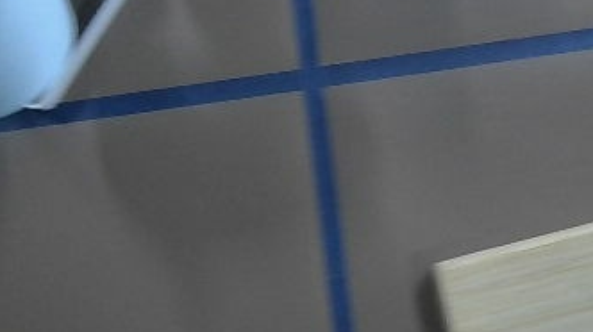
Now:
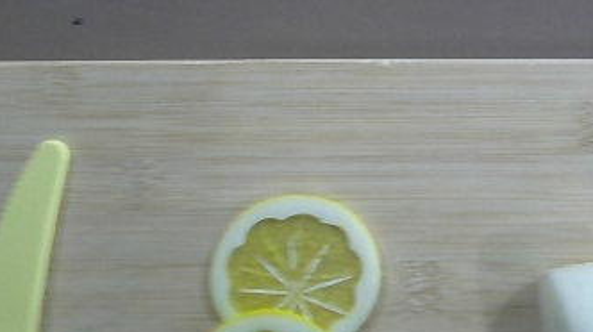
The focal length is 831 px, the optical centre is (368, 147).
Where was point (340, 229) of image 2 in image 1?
out of view
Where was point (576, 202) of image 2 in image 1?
out of view
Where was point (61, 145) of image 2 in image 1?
out of view
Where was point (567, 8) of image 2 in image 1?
out of view
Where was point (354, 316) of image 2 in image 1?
out of view
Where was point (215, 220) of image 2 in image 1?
out of view
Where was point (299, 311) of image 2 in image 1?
out of view
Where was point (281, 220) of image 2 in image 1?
out of view
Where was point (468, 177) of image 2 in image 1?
out of view
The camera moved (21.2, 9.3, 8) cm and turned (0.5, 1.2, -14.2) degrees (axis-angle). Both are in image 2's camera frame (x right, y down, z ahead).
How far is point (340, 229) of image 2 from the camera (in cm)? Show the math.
Same point in image 1: out of view, so can't triangulate
Estimated depth ≈ 29.6 cm
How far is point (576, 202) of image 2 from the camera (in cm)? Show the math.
Same point in image 1: out of view, so can't triangulate
Estimated depth ≈ 30.3 cm
